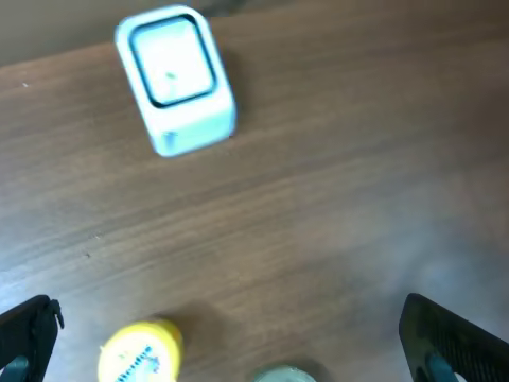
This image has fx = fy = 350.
**Question:** distance from fingertips to the white scanner near (x=177, y=79)?
**Answer:** I estimate 28.4 cm.

